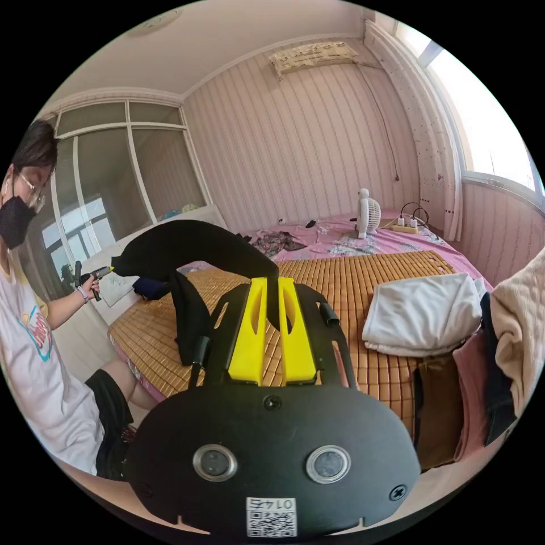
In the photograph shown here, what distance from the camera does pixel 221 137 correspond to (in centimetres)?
151.7

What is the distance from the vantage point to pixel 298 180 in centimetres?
162.2

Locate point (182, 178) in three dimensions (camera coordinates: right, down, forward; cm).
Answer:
(-140.6, -153.6, 195.4)

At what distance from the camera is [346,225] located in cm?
125.2

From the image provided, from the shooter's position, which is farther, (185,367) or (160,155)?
(160,155)

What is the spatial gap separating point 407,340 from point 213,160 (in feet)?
8.253

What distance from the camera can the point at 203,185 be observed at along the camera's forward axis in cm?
193.8

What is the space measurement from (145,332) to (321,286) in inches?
34.61

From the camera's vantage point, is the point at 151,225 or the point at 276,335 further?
the point at 151,225

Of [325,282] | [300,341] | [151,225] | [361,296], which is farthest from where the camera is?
[151,225]

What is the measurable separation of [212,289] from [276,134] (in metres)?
1.811

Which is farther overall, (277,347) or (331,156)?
(331,156)

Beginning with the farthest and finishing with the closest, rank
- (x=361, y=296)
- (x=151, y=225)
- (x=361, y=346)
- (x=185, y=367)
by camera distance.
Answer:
(x=151, y=225) → (x=361, y=296) → (x=185, y=367) → (x=361, y=346)

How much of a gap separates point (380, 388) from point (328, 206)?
72.77 inches

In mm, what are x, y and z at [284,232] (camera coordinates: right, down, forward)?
(101, -410, 1410)

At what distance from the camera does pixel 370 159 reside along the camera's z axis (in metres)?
1.250

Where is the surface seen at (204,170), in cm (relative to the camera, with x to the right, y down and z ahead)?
(-96.7, -151.9, 182.9)

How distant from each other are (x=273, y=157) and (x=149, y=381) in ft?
7.054

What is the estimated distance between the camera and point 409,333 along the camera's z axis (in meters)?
0.268

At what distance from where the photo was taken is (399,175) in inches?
47.95

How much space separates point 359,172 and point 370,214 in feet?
3.224

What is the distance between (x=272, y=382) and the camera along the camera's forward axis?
327 mm

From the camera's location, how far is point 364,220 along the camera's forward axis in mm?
856
